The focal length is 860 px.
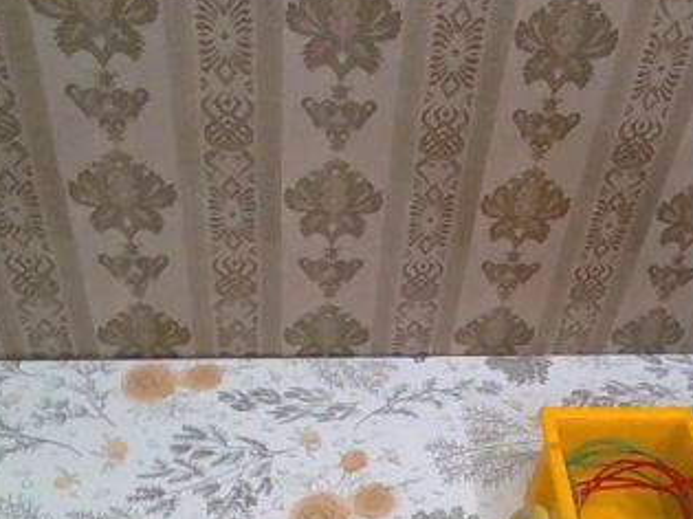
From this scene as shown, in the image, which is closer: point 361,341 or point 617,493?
point 617,493

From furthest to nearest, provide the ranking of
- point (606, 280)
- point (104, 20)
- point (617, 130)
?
point (606, 280)
point (617, 130)
point (104, 20)

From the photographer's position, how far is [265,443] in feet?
2.159

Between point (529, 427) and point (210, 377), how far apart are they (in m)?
0.260

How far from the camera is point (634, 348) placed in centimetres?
74.6

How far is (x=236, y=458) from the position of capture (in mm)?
645

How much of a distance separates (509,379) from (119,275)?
1.046 ft

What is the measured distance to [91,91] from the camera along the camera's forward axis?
56.6 cm

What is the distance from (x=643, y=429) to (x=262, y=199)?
32.0 cm

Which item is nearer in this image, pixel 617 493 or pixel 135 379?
pixel 617 493

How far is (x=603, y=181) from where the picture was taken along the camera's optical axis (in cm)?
62.5

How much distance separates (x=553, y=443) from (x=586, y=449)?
0.052 metres

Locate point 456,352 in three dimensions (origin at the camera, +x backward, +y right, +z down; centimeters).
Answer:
(-73.5, 9.5, 8.1)

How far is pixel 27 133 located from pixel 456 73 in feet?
0.895

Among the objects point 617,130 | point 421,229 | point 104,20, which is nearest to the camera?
point 104,20

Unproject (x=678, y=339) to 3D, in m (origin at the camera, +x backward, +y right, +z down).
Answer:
(-0.740, 0.300, 0.071)

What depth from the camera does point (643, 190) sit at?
63.1cm

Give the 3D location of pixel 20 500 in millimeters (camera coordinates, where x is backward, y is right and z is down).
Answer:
(-613, -220, 166)

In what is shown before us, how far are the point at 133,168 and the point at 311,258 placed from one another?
14.0 centimetres

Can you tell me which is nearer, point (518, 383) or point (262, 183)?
point (262, 183)

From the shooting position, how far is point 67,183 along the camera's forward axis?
0.610m

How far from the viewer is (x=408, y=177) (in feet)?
2.022

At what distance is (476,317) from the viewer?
2.330ft
